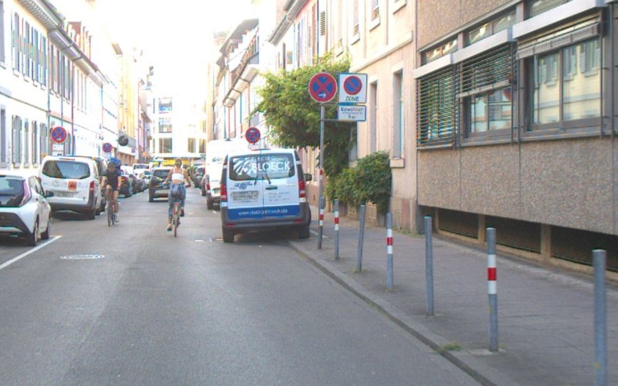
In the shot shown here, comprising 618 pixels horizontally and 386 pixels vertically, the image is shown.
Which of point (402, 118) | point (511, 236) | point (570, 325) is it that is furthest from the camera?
point (402, 118)

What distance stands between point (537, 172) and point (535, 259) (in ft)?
4.75

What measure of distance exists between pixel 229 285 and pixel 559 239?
4864mm

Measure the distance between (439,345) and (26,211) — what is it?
13734 mm

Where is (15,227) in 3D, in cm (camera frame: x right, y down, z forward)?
(-589, 66, 2136)

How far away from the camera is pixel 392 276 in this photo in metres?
13.6

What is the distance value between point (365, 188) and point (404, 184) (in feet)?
6.08

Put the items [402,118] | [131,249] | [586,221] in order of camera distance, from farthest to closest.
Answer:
[402,118], [131,249], [586,221]

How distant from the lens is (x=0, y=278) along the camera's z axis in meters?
14.6

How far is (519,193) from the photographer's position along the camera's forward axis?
16211 mm

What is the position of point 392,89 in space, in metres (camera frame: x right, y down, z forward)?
(1.95, -2.35, 25.92)

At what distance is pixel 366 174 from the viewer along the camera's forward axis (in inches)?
1030

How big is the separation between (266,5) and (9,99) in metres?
26.1

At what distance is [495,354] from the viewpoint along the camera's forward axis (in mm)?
8681

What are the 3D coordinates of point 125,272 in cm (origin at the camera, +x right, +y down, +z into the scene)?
(-260, 108, 1528)

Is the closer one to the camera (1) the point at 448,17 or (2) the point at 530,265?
(2) the point at 530,265

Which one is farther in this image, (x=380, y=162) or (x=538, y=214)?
(x=380, y=162)

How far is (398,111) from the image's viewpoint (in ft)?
84.2

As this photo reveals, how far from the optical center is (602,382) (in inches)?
297

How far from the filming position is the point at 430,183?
2201 centimetres

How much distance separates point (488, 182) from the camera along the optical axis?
58.5ft

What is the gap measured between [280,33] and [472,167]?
120 feet

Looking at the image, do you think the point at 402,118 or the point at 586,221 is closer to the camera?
the point at 586,221
